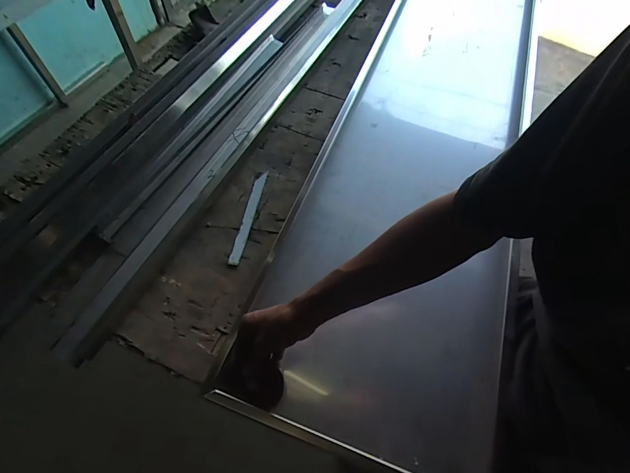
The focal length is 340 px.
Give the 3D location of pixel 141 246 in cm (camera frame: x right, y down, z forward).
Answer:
(-30.6, 1.7, 60.1)

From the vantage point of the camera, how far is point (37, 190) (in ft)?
2.215

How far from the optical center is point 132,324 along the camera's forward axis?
0.548 meters

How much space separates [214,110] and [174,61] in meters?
0.253

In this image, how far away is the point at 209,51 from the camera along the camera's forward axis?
902 mm

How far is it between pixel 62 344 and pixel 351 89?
73.5 centimetres

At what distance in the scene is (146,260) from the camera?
0.590 m

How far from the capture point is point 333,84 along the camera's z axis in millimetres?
853

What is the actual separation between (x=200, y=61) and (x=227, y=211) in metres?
0.476

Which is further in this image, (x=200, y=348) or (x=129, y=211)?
(x=129, y=211)

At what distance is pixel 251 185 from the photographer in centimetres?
70.1

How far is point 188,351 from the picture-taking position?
0.530 m

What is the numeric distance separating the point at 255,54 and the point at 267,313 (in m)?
0.695

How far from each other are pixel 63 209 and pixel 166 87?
38.1cm

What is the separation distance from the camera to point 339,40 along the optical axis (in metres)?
0.928

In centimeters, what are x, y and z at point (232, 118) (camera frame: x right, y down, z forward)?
(-18.1, -25.8, 74.7)

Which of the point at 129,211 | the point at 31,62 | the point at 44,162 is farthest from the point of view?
the point at 31,62

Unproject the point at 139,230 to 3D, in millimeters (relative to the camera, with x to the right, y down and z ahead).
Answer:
(-317, -10, 612)

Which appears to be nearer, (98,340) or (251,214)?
(98,340)

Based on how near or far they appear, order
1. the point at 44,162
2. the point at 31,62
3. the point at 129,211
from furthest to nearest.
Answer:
the point at 31,62 → the point at 44,162 → the point at 129,211

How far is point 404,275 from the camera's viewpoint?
0.417 metres

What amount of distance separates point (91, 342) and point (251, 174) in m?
0.406
